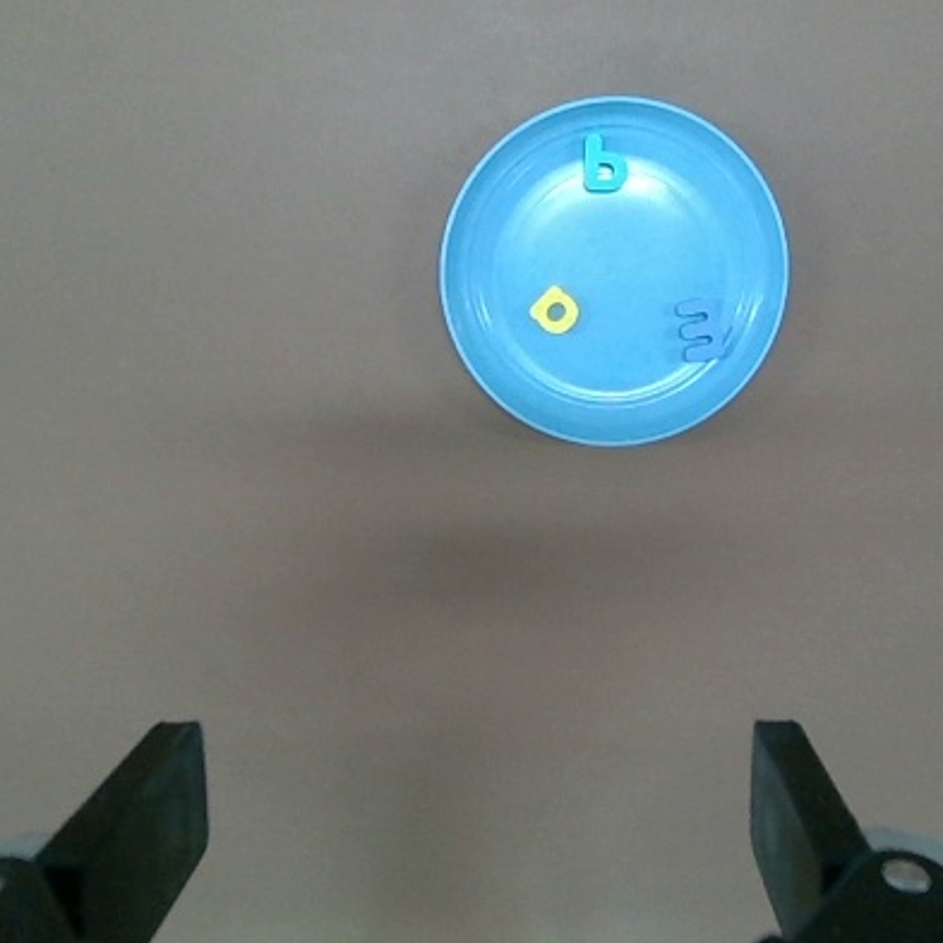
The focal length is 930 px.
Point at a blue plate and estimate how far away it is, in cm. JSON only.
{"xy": [615, 248], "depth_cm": 54.0}
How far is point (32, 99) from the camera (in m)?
0.53
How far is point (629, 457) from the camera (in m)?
0.57
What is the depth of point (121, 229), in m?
0.54
